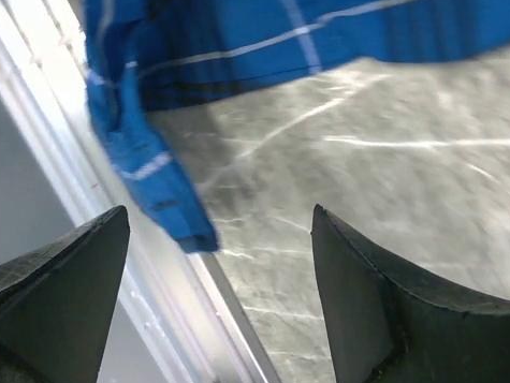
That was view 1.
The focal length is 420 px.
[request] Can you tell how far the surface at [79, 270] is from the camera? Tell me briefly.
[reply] Estimated at 10.1 centimetres.
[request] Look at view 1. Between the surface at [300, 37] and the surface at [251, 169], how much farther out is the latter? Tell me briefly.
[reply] 4.7 centimetres.
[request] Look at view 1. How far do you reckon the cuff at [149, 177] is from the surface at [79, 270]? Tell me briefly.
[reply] Just about 7.2 centimetres.
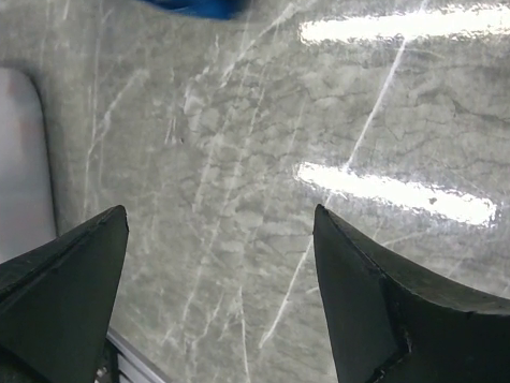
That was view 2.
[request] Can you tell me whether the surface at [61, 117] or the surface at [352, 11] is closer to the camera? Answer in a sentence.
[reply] The closer one is the surface at [352, 11].
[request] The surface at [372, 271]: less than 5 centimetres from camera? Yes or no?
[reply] no
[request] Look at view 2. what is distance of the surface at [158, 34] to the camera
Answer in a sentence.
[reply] I'd estimate 33.5 centimetres.
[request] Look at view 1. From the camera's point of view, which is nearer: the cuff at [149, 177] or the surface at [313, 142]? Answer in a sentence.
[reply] That would be the cuff at [149, 177].
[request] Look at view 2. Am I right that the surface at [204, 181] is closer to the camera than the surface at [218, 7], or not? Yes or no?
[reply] no
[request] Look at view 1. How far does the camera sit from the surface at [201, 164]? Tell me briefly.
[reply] 27.4 centimetres from the camera.
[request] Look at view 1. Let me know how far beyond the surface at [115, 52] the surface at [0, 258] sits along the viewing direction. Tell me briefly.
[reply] Looks like 19.7 centimetres.
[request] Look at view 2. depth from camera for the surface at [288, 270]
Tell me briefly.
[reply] About 29.6 centimetres from the camera.
